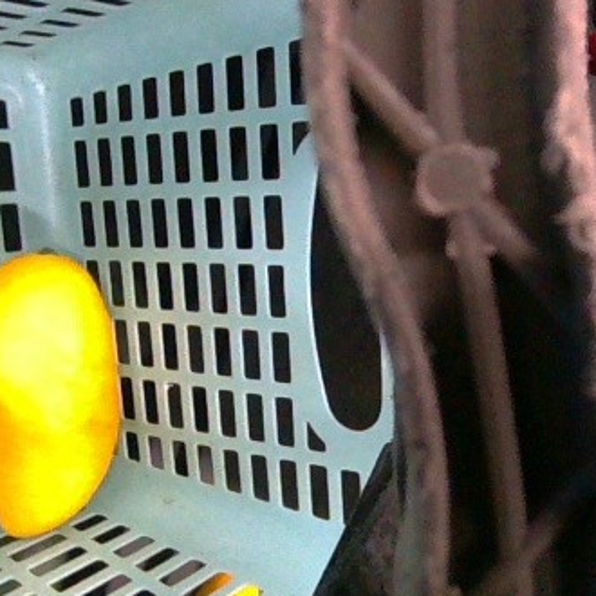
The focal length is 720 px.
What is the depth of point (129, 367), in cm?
32.6
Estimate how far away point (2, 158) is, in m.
0.306
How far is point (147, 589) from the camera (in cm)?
28.0
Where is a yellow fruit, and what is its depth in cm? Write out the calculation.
Position in the image: (38, 347)
Edges: (11, 260), (75, 512)
Apparent size = √((75 - 11)² + (512 - 260)²) = 260 px
Real size ≈ 11.1 cm
Depth = focal length × real size / apparent size = 720 × 11.1 / 260 = 30.7 cm
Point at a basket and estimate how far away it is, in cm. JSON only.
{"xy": [35, 60], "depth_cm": 30.5}
